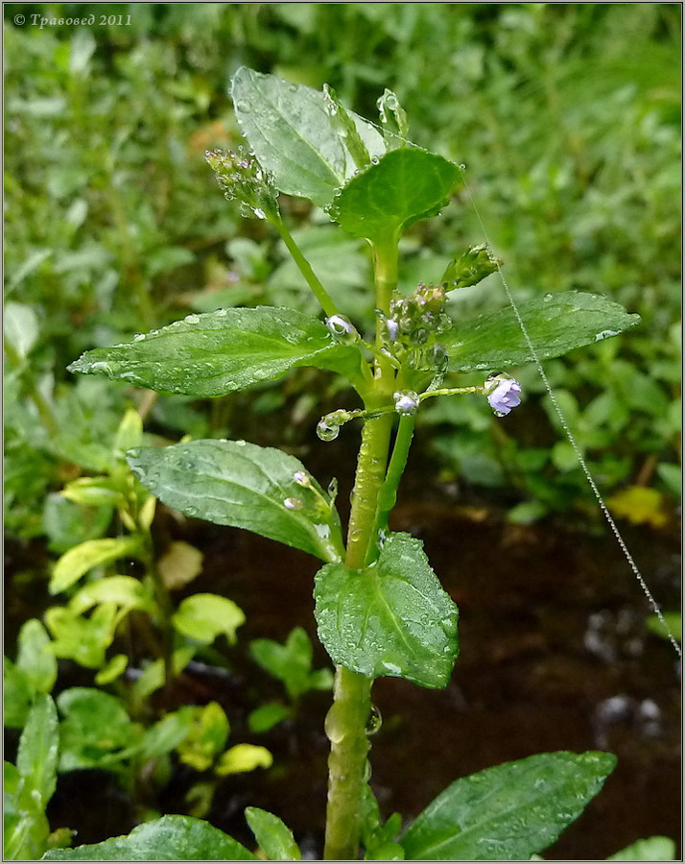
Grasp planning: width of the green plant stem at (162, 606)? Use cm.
roughly 0.3 centimetres
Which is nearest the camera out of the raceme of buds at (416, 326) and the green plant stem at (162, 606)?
Should be the raceme of buds.
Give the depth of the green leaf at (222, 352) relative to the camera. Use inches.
That's 6.4 inches.
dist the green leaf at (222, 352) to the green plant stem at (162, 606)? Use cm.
They're about 10.4 centimetres apart.
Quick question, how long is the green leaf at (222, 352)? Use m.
About 0.043 metres, I think.
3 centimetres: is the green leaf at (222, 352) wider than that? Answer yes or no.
no
